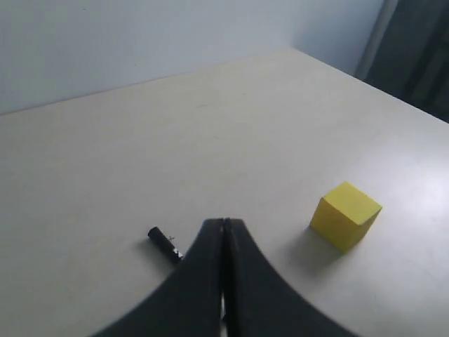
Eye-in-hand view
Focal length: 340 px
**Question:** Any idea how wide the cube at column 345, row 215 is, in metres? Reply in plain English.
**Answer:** About 0.074m.

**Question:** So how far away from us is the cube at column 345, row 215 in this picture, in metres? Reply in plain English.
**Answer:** That's 0.446m.

